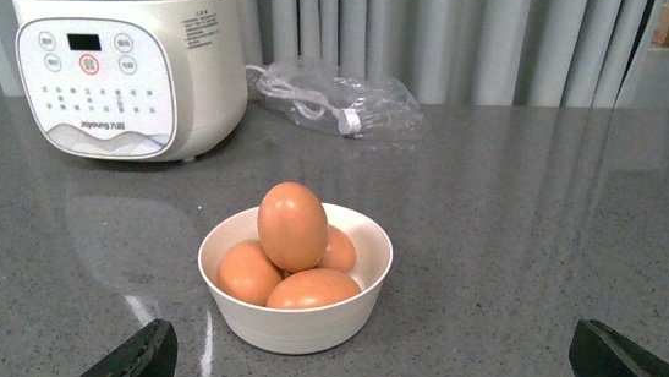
The remaining forward travel before the fingers are even with the white bowl at pixel x=319, y=328 is 13.0 centimetres.
The lateral offset of the white bowl at pixel x=319, y=328 from the gripper fingertips is 1.1 centimetres to the left.
